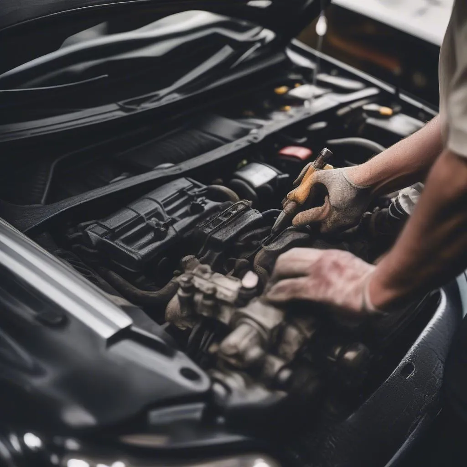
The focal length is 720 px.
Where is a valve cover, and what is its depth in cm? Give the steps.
Position in the image: (152, 224)
Opposite edges: (97, 249), (225, 203)
Span in the image = √((225 - 97)² + (249 - 203)²) = 136 px
Actual span ≈ 26.1 cm
Depth = focal length × actual span / span in the image = 720 × 26.1 / 136 = 138.2 cm
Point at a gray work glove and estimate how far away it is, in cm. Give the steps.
Position in the image: (334, 201)
Opposite edges: (287, 196), (368, 204)
Span in the image = √((368 - 287)² + (204 - 196)²) = 81 px
Actual span ≈ 15.8 cm
Depth = focal length × actual span / span in the image = 720 × 15.8 / 81 = 140.4 cm
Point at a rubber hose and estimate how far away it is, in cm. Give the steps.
Position in the image: (139, 293)
Opposite edges: (99, 273), (171, 297)
Span in the image = √((171 - 99)² + (297 - 273)²) = 76 px
Actual span ≈ 14.0 cm
Depth = focal length × actual span / span in the image = 720 × 14.0 / 76 = 132.6 cm
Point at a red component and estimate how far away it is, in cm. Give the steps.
Position in the image: (296, 152)
Opposite edges: (279, 151), (312, 154)
Span in the image = √((312 - 279)² + (154 - 151)²) = 33 px
Actual span ≈ 7.7 cm
Depth = focal length × actual span / span in the image = 720 × 7.7 / 33 = 168.0 cm
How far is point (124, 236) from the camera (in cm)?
136.6
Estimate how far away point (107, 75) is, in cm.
167.7
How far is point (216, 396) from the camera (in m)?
1.110
